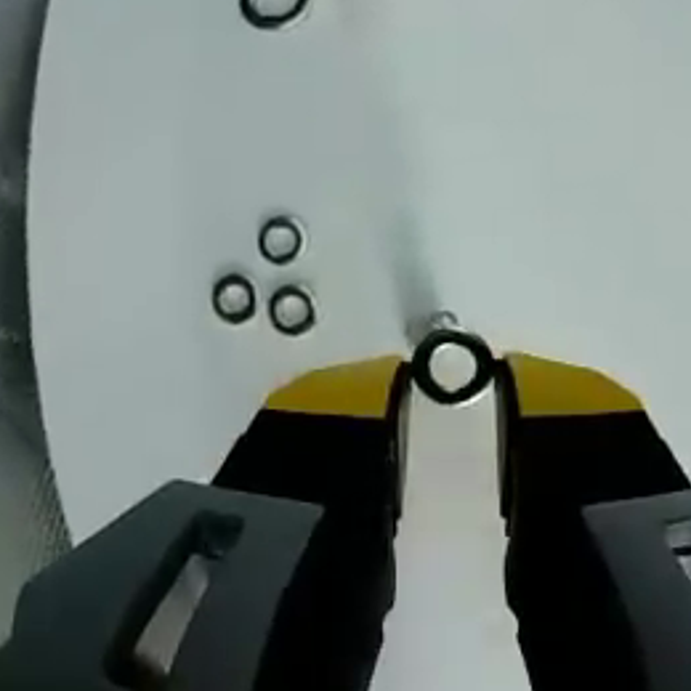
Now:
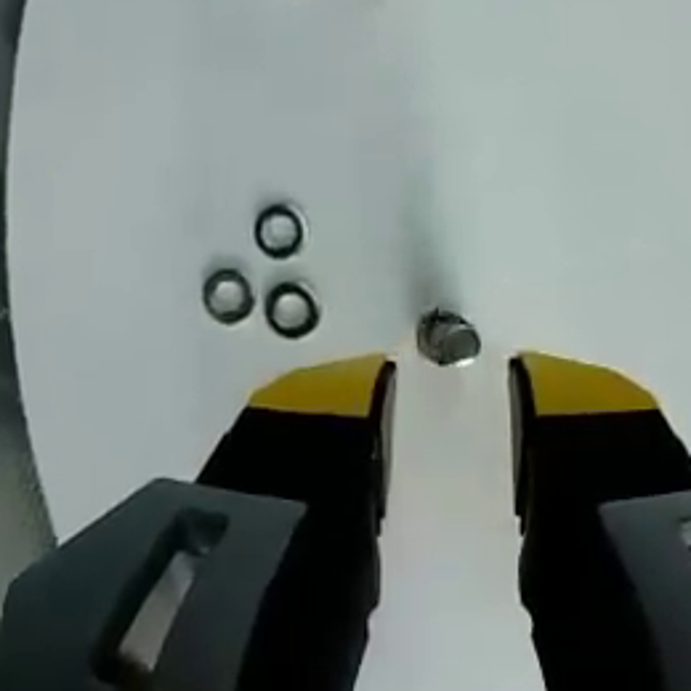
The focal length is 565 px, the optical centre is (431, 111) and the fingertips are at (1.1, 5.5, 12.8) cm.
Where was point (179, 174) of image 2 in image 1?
[189, 190]
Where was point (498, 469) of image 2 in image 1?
[484, 470]
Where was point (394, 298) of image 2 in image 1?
[386, 300]
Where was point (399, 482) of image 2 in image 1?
[413, 484]
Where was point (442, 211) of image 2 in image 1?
[429, 224]
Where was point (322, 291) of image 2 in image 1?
[320, 293]
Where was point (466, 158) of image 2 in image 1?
[448, 176]
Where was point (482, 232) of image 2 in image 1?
[464, 242]
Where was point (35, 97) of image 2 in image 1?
[54, 123]
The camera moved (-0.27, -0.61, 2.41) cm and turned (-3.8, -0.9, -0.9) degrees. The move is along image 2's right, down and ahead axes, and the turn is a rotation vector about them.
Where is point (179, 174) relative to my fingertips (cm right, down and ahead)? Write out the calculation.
In image 1: (189, 190)
Lens distortion: too large to triangulate
Estimated depth ~ 19.1 cm
Right of the camera ~ -9.2 cm
Down from the camera ~ 2.3 cm
From the fingertips = (right, down, depth) - fingertips = (-9.2, 2.3, 19.1) - (1.1, 5.5, 12.8) = (-10.3, -3.2, 6.3) cm
Would the fingertips close on that exact spot? no
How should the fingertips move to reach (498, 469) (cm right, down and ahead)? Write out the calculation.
In image 1: (484, 470)
Lens distortion: too large to triangulate
Estimated depth ~ 16.0 cm
Right of the camera ~ 2.2 cm
Down from the camera ~ 11.9 cm
From the fingertips = (right, down, depth) - fingertips = (2.2, 11.9, 16.0) - (1.1, 5.5, 12.8) = (1.1, 6.4, 3.2) cm
Would the fingertips close on that exact spot? no
